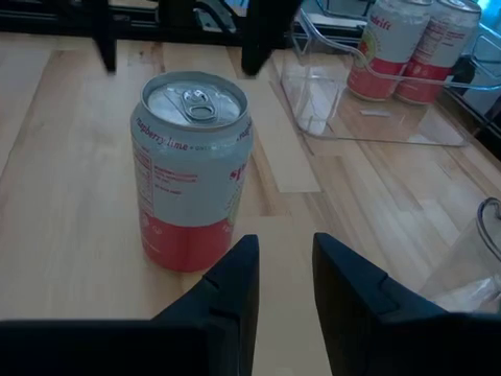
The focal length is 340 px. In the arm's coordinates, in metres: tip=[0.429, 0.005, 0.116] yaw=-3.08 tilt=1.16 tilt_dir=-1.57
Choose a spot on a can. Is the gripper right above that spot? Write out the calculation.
Can: at (190, 171)
Where the gripper would land: below the image
Offset right in the image ≈ -0.034 m
Offset up in the image ≈ 0.061 m
Image right, in the arm's axes = (cos(yaw), sin(yaw)) = (cos(-3.08), sin(-3.08)) = (-0.998, -0.062)
Image up, in the arm's axes = (-sin(yaw), cos(yaw)) = (0.062, -0.998)
Move = offset right * image right + offset up * image up = -0.034 * (-0.998, -0.062) + 0.061 * (0.062, -0.998) = (0.038, -0.059) m
Target = tip + move = (0.429, 0.005) + (0.038, -0.059) = (0.467, -0.054) m
Distance to move = sqrt(0.038^2 + (-0.059)^2) = 0.070 m
Lined up (within 0.02 m)? 0.070 >= 0.02, so no
